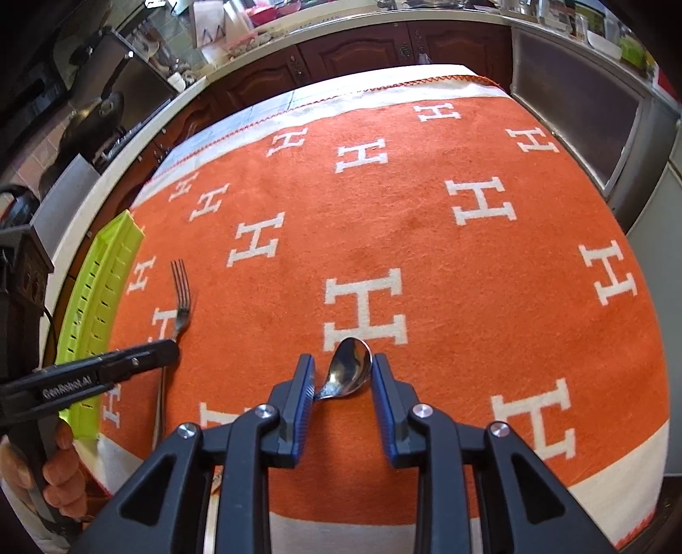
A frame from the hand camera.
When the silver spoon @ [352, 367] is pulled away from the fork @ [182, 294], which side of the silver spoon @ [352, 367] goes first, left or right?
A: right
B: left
A
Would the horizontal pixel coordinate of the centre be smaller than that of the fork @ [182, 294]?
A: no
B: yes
A
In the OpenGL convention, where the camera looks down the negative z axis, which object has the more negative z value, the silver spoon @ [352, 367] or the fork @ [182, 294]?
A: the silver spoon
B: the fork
B
